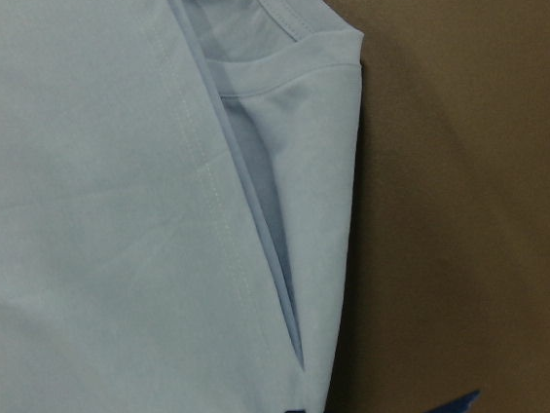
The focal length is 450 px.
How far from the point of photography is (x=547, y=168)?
194 mm

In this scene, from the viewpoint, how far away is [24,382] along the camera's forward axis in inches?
9.11

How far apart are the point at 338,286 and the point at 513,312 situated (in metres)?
0.08

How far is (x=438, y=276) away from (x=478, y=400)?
0.05 metres

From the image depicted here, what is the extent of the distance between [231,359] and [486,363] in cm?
10.8

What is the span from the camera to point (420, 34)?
0.687 ft

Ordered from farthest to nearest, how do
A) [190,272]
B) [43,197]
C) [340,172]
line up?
[43,197] > [190,272] > [340,172]

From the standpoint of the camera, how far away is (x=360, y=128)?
0.21 m

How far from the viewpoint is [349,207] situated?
0.18 metres

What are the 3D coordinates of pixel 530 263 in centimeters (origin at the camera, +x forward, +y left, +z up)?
(19.3, -10.9, -2.4)

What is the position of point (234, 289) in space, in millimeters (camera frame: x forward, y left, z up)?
(198, 18, -36)

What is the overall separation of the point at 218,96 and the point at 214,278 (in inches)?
3.54

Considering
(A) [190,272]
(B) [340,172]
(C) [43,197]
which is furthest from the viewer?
(C) [43,197]

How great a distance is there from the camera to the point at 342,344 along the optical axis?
0.20 meters

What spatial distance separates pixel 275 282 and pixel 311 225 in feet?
0.09

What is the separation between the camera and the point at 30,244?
238 mm

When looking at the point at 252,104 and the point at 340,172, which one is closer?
the point at 340,172

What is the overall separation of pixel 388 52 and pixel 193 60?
3.85 inches

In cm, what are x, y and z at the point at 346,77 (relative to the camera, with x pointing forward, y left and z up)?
(21.1, -3.4, 6.1)

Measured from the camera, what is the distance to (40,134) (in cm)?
24.3

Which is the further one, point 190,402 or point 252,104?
point 252,104

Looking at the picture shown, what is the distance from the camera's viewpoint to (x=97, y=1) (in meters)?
0.24
